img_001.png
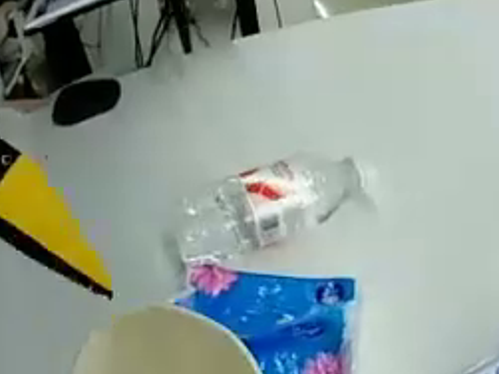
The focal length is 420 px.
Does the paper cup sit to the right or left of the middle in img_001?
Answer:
Left.
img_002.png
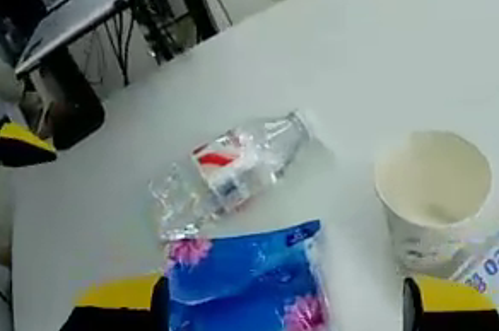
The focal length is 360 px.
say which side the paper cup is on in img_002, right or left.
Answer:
Right.
